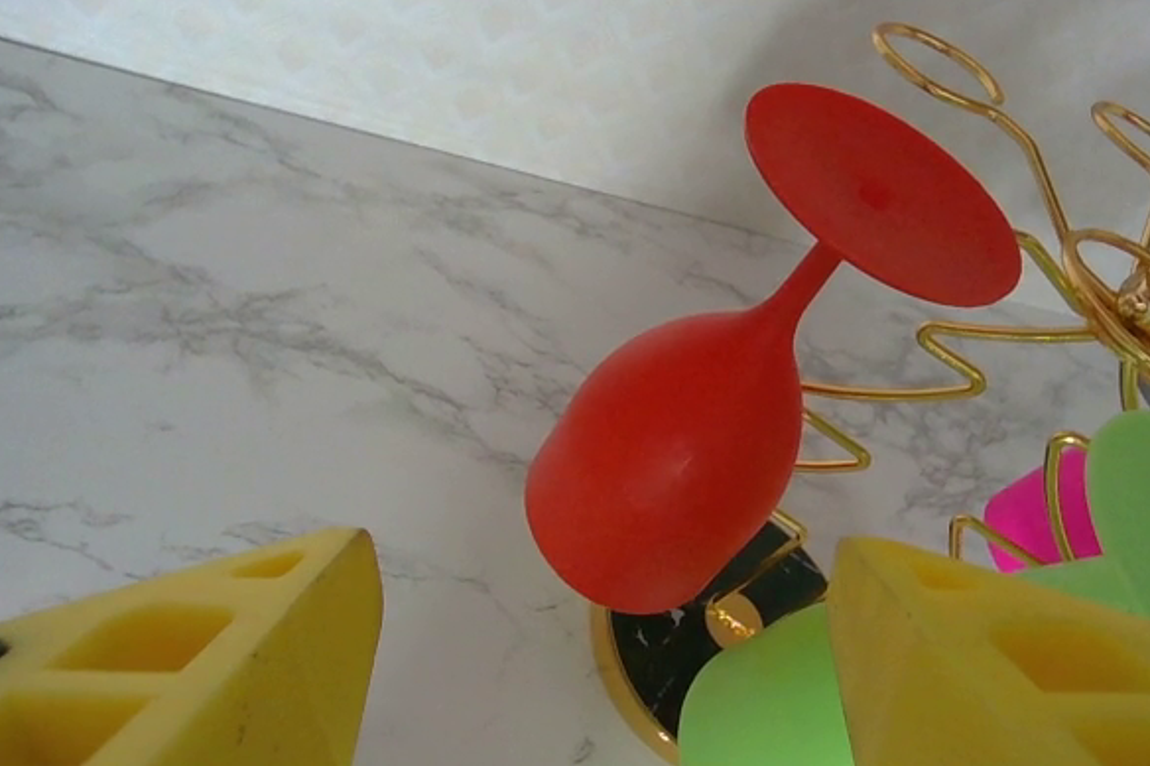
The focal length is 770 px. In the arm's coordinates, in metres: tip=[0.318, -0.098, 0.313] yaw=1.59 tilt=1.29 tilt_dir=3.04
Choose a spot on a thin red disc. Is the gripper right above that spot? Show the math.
Thin red disc: pixel (863, 180)
Going straight down, the gripper lands: below the picture
Offset right in the picture: about 0.065 m
Offset up in the picture: about 0.114 m
Picture right, in the arm's axes = (cos(yaw), sin(yaw)) = (cos(1.59), sin(1.59)) = (-0.019, 1.000)
Picture up, in the arm's axes = (-sin(yaw), cos(yaw)) = (-1.000, -0.019)
Move = offset right * picture right + offset up * picture up = 0.065 * (-0.019, 1.000) + 0.114 * (-1.000, -0.019) = (-0.115, 0.063) m
Goal = tip + move = (0.318, -0.098) + (-0.115, 0.063) = (0.203, -0.035) m
Distance to move = sqrt((-0.115)^2 + 0.063^2) = 0.131 m
Lined up (within 0.02 m)? 0.131 >= 0.02, so no
